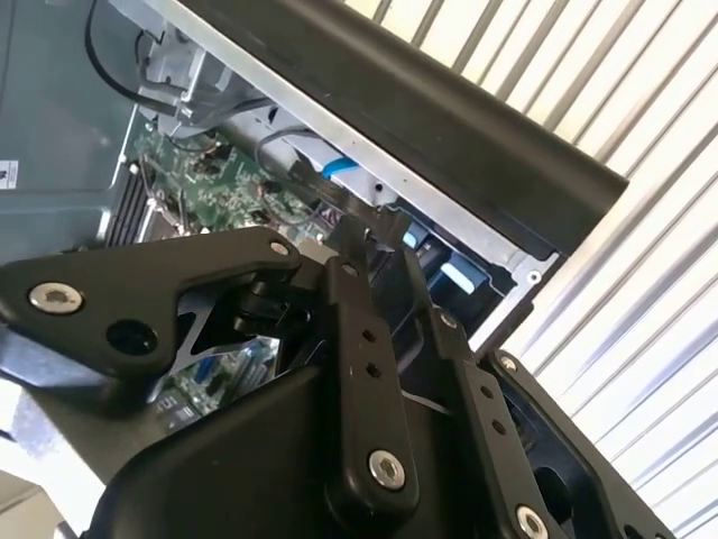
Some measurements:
Say which is more distant from the camera: point (265, 177) or point (650, 45).
point (265, 177)

Say which is more distant from the camera: point (254, 403) or point (644, 490).
point (644, 490)

Give me the range from the camera to point (614, 385).
about 323 mm

How far does point (180, 75) lie from the point of view of this shot?
about 319 mm

Need depth of point (626, 312) from the camera.
about 310 mm

Distance, point (180, 75) to point (650, 45)?
about 316 mm

